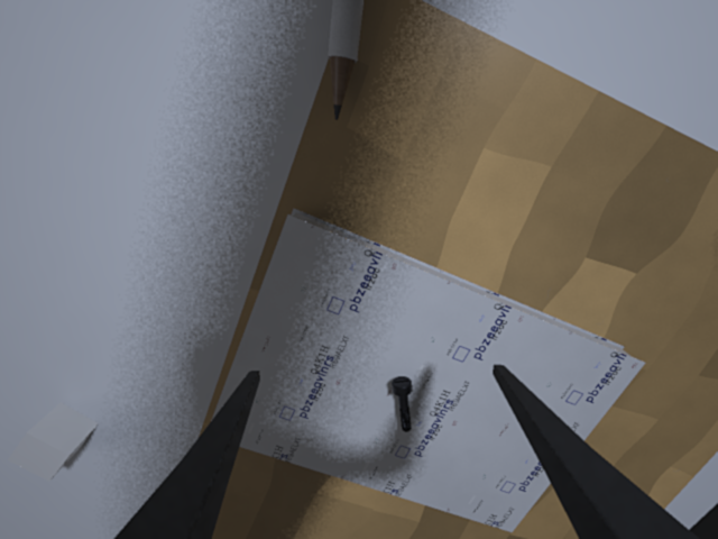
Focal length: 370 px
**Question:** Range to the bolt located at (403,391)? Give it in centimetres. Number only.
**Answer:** 20.2

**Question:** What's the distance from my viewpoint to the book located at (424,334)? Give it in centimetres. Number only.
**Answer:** 20.3

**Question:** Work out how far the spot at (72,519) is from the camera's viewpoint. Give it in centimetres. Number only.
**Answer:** 27.1

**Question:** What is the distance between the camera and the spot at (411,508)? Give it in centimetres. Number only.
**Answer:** 27.1

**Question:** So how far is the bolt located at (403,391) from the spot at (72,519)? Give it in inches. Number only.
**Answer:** 10.7

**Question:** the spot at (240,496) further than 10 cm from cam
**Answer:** yep

